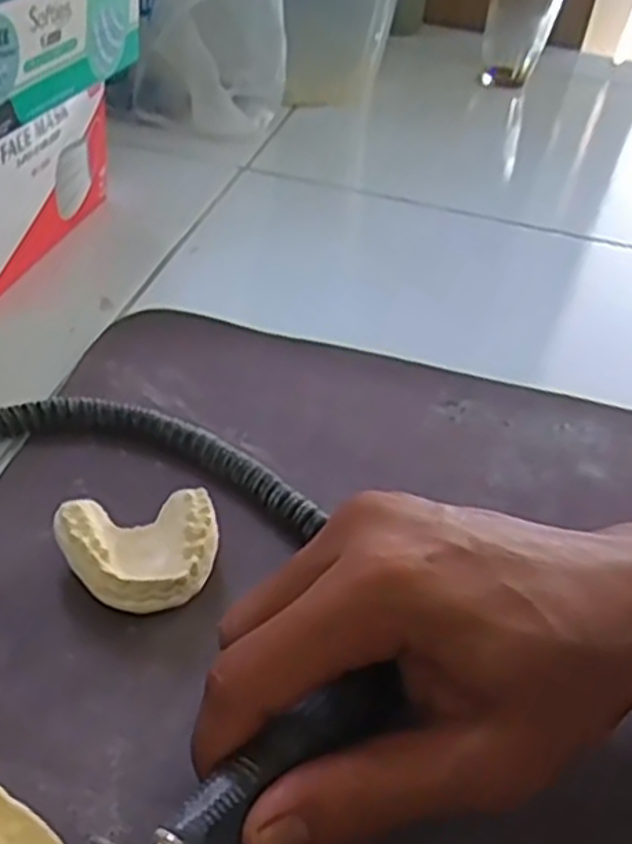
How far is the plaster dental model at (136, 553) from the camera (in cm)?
33.3
